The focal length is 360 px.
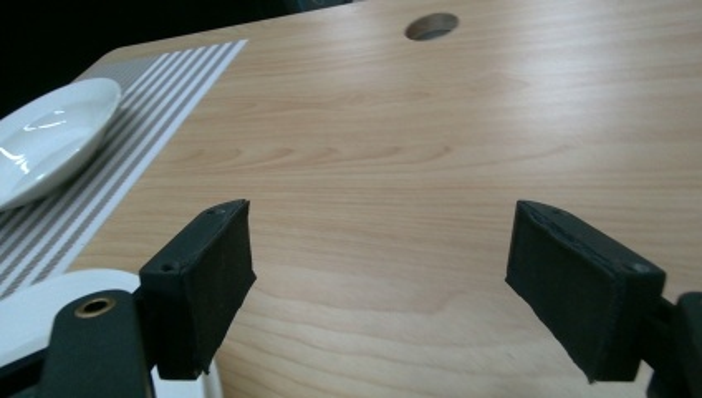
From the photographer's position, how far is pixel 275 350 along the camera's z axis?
0.178 meters

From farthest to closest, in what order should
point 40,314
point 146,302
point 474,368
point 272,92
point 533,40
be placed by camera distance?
1. point 272,92
2. point 533,40
3. point 40,314
4. point 474,368
5. point 146,302

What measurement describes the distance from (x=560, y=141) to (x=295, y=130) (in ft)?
0.618

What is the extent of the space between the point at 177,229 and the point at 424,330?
0.614 feet

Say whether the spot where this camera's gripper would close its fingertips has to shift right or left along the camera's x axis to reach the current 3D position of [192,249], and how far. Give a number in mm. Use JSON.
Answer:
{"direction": "left", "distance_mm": 41}

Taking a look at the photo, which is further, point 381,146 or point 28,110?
point 28,110

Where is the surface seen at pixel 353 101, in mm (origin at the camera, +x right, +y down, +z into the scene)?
(3, -79, 294)

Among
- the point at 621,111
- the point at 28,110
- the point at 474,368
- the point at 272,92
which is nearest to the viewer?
the point at 474,368

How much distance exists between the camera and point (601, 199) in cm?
17.7

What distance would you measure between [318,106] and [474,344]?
220 mm

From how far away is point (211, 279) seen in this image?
0.075 metres

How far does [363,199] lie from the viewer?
22.4 cm

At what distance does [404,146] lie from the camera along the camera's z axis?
9.56 inches

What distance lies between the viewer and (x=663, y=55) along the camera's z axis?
22.6cm

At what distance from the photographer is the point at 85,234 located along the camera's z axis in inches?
11.32

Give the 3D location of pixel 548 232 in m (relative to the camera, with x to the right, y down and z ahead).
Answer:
(0.045, 0.008, 0.081)

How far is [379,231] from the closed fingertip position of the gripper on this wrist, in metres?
0.094

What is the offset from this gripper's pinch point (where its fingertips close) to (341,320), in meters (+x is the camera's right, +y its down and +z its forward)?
(-0.013, 0.054, 0.065)

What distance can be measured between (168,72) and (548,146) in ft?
1.469

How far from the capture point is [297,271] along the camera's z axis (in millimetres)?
205

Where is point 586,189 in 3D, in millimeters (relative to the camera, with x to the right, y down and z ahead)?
(121, -4, 183)

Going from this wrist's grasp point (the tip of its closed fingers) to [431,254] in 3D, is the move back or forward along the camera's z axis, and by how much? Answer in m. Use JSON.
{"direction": "forward", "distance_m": 0.074}

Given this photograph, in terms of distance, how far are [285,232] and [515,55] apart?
0.215 m

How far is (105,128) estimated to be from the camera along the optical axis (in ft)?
1.141

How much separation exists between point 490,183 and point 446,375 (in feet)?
0.349

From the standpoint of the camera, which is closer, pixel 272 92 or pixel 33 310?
pixel 33 310
